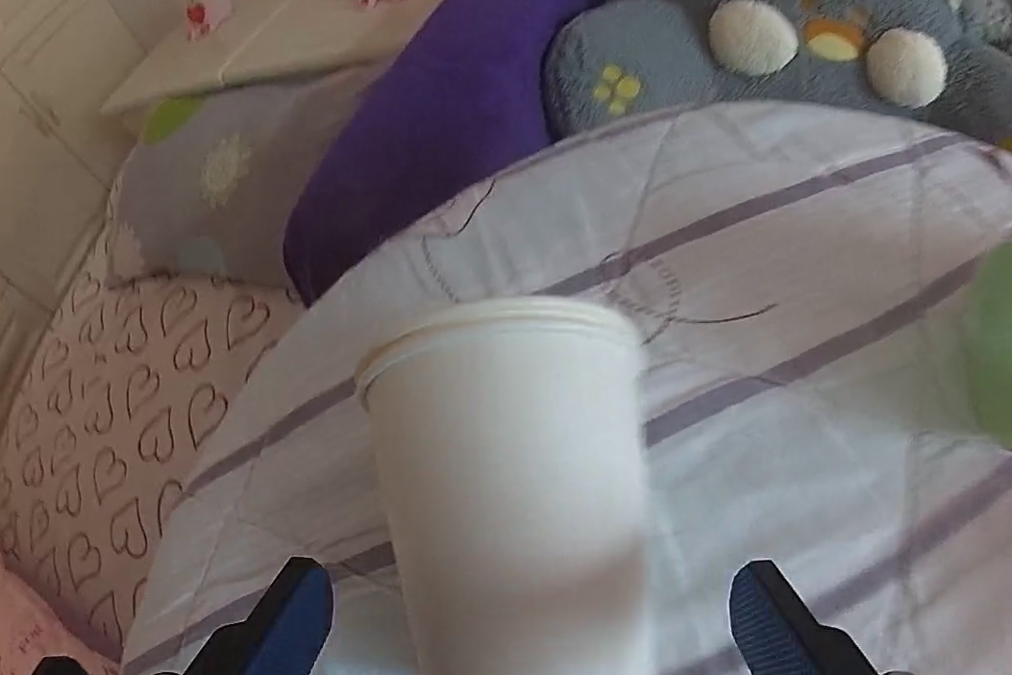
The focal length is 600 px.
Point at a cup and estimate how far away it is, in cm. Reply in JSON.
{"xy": [504, 411], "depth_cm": 12.2}
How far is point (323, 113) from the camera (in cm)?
72.3
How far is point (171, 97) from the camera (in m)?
0.91
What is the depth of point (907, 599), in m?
0.14
